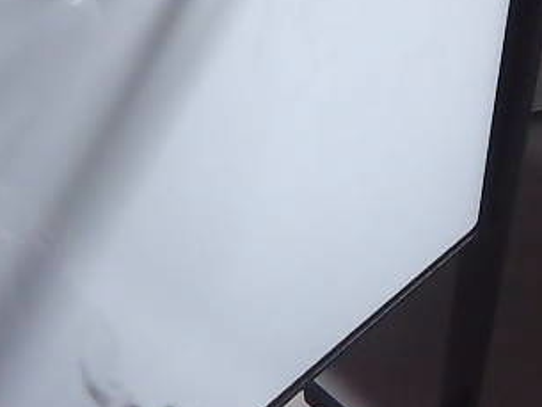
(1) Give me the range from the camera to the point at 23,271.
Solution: Estimated at 0.389 m.
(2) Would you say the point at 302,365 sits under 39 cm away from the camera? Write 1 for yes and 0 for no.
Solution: 0
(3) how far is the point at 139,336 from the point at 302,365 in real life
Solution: Straight line: 0.206 m.
